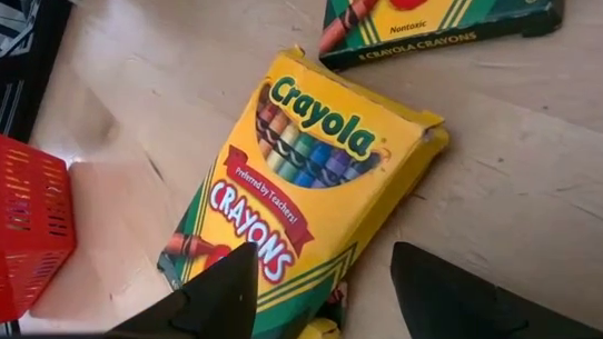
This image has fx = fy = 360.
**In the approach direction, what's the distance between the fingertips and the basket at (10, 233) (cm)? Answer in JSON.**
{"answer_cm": 11.9}

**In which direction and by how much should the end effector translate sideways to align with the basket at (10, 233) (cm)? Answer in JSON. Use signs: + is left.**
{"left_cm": 20.2}

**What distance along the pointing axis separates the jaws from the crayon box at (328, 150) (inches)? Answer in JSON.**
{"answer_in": 0.7}

